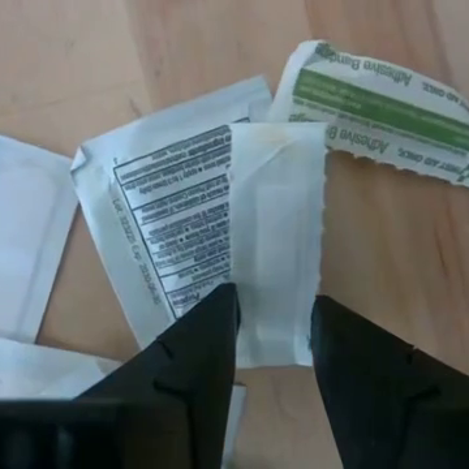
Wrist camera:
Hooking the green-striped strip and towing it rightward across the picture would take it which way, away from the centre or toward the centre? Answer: away from the centre
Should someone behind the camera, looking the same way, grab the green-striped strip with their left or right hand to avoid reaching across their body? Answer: right
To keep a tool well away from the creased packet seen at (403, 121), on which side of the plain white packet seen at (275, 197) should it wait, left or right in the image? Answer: left
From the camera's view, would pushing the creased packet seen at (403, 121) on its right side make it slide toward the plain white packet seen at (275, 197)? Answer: yes
